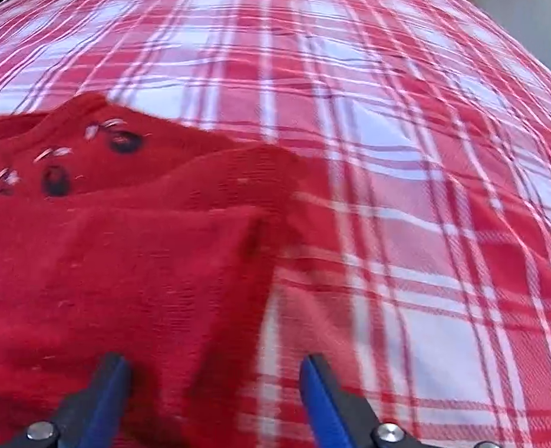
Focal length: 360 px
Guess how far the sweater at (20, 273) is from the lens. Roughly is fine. I'd estimate 13 cm.
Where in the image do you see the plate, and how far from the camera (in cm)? I can't tell, because I don't see any plate.
